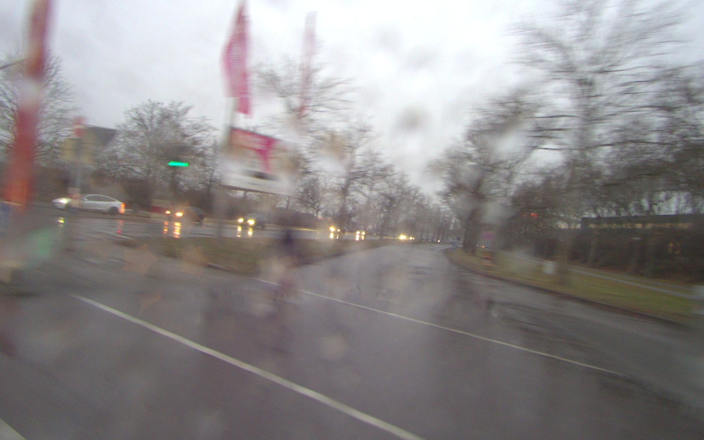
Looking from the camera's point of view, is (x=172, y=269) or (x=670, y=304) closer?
(x=172, y=269)

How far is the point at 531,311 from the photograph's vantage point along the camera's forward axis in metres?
11.0

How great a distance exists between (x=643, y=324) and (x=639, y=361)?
22.3 ft

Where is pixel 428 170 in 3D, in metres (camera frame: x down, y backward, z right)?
(-5.96, -51.66, 9.45)

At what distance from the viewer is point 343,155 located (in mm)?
37967

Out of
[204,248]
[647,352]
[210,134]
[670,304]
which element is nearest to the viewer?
[647,352]

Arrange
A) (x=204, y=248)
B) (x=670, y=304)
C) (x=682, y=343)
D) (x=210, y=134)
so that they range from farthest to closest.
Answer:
1. (x=210, y=134)
2. (x=670, y=304)
3. (x=204, y=248)
4. (x=682, y=343)

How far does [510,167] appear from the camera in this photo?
113 feet

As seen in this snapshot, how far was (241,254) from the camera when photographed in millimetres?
14172

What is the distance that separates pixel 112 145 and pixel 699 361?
14.0 meters

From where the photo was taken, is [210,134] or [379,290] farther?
[210,134]

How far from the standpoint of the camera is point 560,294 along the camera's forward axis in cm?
1817

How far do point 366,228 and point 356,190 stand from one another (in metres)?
5.21

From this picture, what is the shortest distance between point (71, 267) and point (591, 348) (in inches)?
404

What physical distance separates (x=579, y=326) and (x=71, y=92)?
13.7m

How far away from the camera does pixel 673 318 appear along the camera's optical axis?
45.4 feet

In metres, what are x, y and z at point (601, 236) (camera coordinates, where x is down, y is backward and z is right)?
(2.20, -59.25, 35.02)

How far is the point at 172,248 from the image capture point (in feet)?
44.1

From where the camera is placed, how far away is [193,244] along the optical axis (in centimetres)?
1574

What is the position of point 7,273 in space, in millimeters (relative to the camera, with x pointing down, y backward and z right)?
(795, -6163, -5328)

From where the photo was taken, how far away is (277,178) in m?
17.1

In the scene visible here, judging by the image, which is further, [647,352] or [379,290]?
[379,290]

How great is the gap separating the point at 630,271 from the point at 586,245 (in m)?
25.9
